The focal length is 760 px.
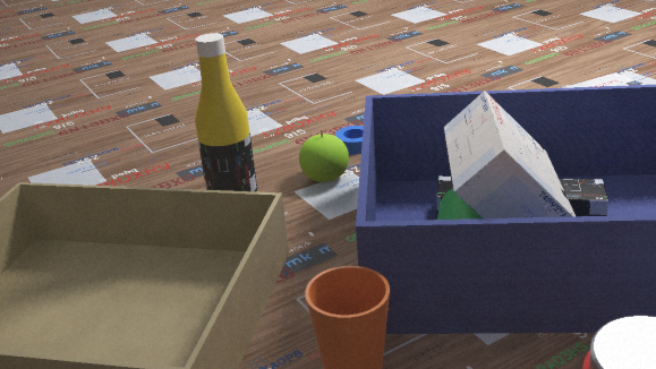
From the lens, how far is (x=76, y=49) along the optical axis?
1579mm

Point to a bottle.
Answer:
(222,123)

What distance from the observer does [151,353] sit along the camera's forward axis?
0.715m

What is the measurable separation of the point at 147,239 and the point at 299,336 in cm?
24.9

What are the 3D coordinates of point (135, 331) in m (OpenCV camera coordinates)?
(-0.188, 0.143, 0.745)

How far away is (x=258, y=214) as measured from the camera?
0.825 metres

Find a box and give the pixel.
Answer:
[501,165]

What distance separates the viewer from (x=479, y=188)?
0.691 m

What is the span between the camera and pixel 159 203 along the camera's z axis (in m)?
0.846

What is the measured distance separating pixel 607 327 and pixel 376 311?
0.182 m

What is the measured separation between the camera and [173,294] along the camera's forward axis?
79.3cm

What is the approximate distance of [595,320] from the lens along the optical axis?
27.30 inches

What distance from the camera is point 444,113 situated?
3.017 ft

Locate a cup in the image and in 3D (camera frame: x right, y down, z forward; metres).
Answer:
[349,334], at (0.017, 0.121, 0.614)

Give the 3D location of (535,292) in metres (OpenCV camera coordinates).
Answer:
(0.186, 0.097, 0.683)

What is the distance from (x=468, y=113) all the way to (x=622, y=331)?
35.8 cm
